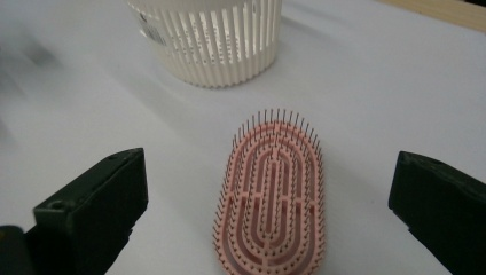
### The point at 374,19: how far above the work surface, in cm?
0 cm.

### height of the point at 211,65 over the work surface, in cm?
3 cm.

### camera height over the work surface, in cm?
18 cm.

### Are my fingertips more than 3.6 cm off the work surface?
Yes.

